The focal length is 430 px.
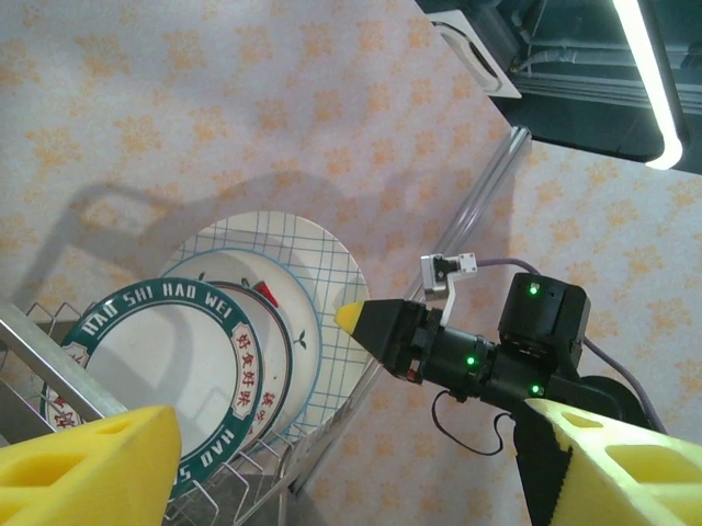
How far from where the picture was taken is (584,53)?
274.6 cm

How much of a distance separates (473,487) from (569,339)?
1.678 ft

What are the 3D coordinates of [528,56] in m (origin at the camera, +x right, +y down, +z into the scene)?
(1.302, -1.483, 3.052)

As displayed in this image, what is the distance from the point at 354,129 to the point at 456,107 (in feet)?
0.751

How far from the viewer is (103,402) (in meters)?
0.250

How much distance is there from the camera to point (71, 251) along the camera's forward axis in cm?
57.0

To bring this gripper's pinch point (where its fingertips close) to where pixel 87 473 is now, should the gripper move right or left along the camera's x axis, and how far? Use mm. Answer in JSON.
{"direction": "left", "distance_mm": 40}

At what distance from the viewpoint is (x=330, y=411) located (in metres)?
0.423

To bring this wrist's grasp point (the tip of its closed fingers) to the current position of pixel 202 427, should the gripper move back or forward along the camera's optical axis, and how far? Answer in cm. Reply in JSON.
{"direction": "forward", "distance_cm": 24.7}

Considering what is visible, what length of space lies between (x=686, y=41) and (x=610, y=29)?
0.563 meters

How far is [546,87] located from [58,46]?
3.599m

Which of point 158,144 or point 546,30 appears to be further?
point 546,30

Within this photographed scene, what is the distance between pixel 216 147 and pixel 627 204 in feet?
2.236

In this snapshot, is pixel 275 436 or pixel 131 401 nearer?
pixel 131 401

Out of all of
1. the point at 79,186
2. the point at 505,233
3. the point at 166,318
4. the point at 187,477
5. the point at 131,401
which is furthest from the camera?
the point at 505,233

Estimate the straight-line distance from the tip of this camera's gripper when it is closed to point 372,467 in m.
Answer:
0.903

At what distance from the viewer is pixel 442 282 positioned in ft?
1.382

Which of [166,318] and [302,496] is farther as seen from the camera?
[302,496]

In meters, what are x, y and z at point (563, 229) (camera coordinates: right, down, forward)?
(0.405, -0.064, 0.799)

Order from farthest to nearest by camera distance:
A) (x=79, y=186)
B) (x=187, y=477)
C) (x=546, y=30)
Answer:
(x=546, y=30) → (x=79, y=186) → (x=187, y=477)

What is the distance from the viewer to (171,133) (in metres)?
0.576

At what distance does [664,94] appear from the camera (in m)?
2.241

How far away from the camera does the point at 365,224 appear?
818 mm

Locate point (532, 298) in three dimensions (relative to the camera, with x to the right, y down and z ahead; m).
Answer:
(0.166, 0.031, 0.381)

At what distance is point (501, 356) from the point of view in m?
0.383

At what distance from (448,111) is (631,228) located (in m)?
0.378

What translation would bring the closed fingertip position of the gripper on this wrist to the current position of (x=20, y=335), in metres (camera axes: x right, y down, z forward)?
(-0.203, 0.010, 0.171)
